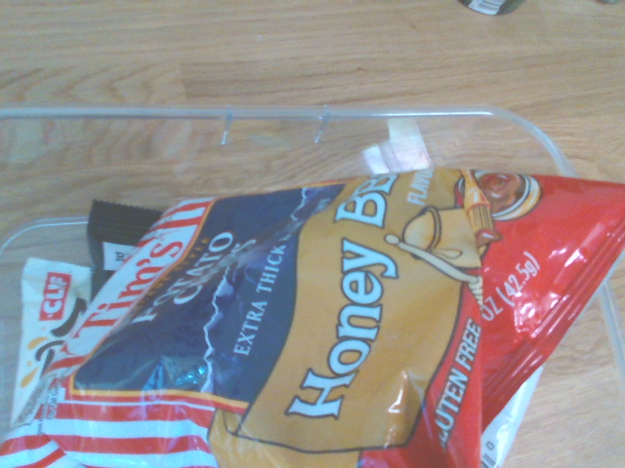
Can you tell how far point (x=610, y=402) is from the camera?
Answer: The distance from the camera to point (x=610, y=402) is 318 millimeters.
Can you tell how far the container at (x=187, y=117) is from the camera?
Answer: The distance from the camera to the container at (x=187, y=117) is 289 millimeters.
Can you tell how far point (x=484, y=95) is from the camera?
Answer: The distance from the camera to point (x=484, y=95) is 351 millimeters.
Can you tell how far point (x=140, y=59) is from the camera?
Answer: The distance from the camera to point (x=140, y=59) is 290 millimeters.
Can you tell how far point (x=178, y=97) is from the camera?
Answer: The distance from the camera to point (x=178, y=97) is 291 millimeters.
